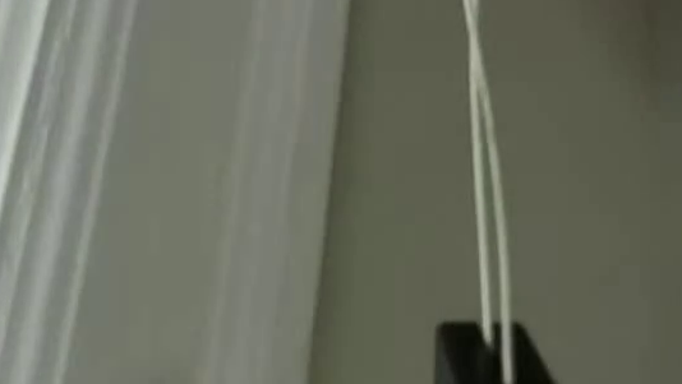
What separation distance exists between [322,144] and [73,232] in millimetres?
96

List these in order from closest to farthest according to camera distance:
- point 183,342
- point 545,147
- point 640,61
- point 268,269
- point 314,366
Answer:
1. point 183,342
2. point 268,269
3. point 314,366
4. point 545,147
5. point 640,61

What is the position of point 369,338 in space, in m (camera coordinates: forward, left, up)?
(0.326, -0.010, -0.052)

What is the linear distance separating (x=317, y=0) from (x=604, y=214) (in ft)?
0.899

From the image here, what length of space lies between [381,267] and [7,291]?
16.2 cm

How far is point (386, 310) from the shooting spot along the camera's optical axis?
33.8 centimetres

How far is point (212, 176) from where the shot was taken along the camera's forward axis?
0.253 meters

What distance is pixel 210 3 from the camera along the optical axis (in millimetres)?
266

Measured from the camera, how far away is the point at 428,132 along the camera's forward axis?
384 mm

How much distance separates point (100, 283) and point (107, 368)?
2.0 cm

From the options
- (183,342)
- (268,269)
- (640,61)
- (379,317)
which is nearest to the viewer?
(183,342)

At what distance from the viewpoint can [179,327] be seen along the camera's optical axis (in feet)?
0.769

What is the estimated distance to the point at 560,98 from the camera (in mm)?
498

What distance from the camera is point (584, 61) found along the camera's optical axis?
1.747ft

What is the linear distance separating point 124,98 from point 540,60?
298 millimetres

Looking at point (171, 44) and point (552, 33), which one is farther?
point (552, 33)

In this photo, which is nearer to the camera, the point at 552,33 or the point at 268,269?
the point at 268,269

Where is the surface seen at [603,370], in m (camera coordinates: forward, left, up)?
(0.484, -0.136, -0.093)

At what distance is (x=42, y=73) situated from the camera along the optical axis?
0.740 ft

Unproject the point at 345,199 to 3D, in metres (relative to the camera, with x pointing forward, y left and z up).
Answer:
(0.330, -0.001, -0.003)

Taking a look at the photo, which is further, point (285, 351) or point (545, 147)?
point (545, 147)

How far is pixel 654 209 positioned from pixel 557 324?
0.159 meters

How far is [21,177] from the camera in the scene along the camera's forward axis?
21.5cm
